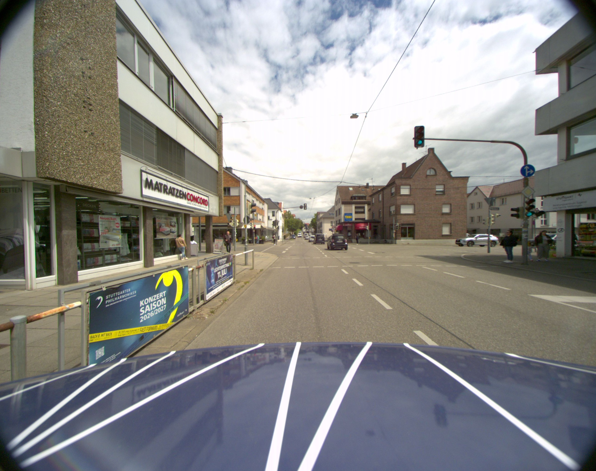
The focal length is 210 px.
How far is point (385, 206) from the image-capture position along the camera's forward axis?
3637 cm

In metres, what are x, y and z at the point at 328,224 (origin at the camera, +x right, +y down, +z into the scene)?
(10.78, -4.98, 75.76)

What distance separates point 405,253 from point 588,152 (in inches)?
418

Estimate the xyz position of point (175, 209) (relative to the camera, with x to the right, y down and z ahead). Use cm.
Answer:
(-644, -147, 1092)

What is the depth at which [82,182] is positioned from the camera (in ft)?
19.8

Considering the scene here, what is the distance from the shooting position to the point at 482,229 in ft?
127

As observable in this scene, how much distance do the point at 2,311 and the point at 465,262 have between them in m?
17.7

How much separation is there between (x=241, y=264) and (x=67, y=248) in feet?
21.7

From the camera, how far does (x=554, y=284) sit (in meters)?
6.74

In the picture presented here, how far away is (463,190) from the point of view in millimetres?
31424

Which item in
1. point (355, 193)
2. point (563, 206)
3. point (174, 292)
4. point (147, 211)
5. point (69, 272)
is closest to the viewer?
point (174, 292)

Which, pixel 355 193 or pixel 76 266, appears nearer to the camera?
pixel 76 266

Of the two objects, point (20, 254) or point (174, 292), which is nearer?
point (174, 292)

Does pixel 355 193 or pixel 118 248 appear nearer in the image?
pixel 118 248

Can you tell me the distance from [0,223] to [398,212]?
115 ft

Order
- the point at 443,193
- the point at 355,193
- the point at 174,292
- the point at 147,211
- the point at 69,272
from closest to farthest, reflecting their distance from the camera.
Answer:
the point at 174,292 → the point at 69,272 → the point at 147,211 → the point at 443,193 → the point at 355,193

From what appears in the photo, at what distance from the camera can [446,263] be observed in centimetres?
1155

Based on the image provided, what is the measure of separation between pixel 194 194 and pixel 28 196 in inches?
295

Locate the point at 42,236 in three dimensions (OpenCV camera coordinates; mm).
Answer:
(-8203, -33, 6699)

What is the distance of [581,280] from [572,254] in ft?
22.0

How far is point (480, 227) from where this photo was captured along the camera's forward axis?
128 ft

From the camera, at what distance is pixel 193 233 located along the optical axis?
40.6 meters

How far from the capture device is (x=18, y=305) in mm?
4761
